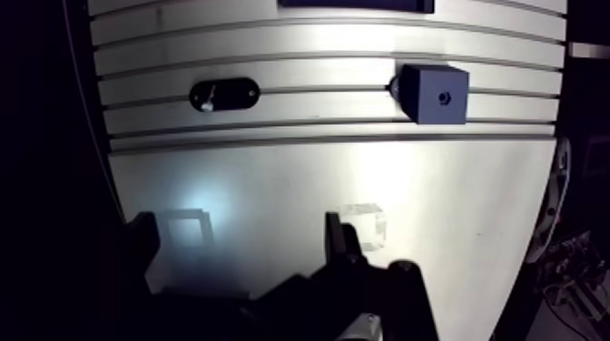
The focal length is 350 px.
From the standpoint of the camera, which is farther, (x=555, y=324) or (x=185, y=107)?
(x=555, y=324)

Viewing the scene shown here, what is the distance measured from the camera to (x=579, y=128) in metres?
1.56

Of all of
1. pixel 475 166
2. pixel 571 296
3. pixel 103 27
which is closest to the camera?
pixel 103 27

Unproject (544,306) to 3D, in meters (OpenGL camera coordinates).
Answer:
(1.655, -0.860, -1.831)

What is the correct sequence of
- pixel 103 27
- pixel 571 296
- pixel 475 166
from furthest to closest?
pixel 571 296
pixel 475 166
pixel 103 27

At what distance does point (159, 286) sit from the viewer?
0.63m

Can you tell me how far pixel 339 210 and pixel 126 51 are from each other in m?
0.42

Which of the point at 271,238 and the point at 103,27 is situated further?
the point at 271,238

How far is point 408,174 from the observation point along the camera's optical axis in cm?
54.1

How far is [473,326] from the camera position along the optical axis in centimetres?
71.6

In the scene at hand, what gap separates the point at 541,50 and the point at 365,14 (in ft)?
1.04

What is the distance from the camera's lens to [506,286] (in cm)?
66.4

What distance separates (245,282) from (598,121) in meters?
2.22

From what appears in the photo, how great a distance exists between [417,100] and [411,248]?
288 millimetres

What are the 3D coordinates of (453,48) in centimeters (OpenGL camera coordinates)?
(23.0, 19.9, -46.3)

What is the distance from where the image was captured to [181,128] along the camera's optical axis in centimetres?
51.4

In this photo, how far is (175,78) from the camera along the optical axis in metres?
0.48

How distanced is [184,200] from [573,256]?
2.32 m

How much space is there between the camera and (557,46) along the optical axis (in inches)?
17.80

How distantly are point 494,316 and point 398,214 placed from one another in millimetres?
437

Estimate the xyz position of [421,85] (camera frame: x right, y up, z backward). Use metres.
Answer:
(0.156, 0.122, -0.420)

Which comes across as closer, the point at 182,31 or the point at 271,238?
the point at 182,31

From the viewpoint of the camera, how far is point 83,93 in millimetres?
468
